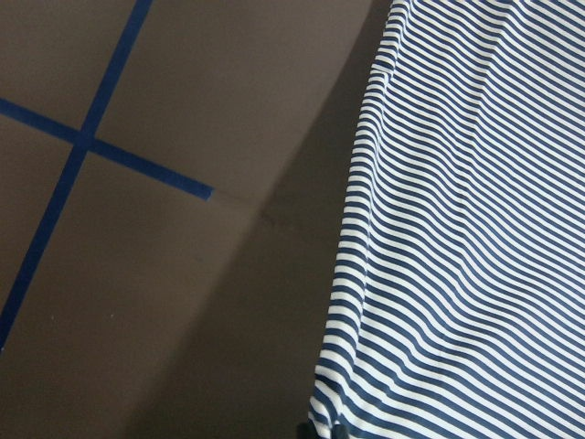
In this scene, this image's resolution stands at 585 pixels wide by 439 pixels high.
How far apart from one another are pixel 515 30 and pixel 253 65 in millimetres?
185

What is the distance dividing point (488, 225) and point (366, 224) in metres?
0.105

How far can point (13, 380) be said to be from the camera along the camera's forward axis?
0.283 m

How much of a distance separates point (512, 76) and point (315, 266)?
190mm

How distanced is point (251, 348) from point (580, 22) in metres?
0.326

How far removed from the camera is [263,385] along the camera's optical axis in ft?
0.939

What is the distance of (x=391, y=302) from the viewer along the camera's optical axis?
234 millimetres

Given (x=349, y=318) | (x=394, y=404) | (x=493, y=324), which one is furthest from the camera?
(x=493, y=324)

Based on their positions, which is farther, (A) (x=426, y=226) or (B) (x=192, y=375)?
(B) (x=192, y=375)

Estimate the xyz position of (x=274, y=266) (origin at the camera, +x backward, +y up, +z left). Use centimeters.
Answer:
(-28.5, -3.0, 1.2)

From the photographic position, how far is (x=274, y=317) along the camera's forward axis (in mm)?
285

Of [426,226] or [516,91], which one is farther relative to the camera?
[516,91]

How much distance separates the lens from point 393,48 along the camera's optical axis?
0.277m

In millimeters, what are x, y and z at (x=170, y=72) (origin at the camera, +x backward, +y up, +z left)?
(-286, 100, 82)

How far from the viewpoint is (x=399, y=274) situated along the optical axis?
24.1 cm

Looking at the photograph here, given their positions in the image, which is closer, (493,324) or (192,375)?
(493,324)

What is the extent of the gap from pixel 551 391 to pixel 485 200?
0.119 metres

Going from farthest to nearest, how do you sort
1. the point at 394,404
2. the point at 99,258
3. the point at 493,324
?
the point at 99,258
the point at 493,324
the point at 394,404

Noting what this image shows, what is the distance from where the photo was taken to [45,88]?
0.283 meters

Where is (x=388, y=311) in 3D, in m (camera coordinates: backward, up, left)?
(-0.231, -0.049, -0.052)

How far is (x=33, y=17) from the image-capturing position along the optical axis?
0.283m

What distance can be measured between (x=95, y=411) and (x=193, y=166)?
0.176 meters

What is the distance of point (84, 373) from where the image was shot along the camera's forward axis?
0.284 metres
